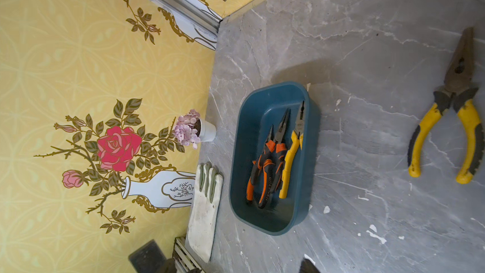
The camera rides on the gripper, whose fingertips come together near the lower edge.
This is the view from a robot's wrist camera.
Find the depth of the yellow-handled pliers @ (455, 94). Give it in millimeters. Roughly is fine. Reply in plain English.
214 mm from the camera.
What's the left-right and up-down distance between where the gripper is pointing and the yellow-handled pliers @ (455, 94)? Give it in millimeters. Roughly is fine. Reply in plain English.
The offset is 247 mm right and 54 mm up.
